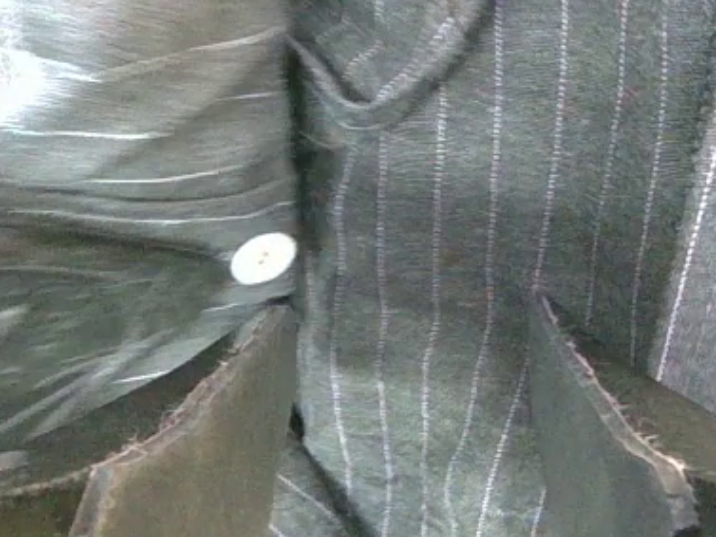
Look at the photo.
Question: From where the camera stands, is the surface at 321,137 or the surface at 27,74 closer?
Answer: Going with the surface at 27,74.

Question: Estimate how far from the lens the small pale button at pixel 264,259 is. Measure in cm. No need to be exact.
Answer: Roughly 15 centimeters.

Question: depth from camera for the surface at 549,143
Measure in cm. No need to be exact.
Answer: Maybe 13 centimeters.

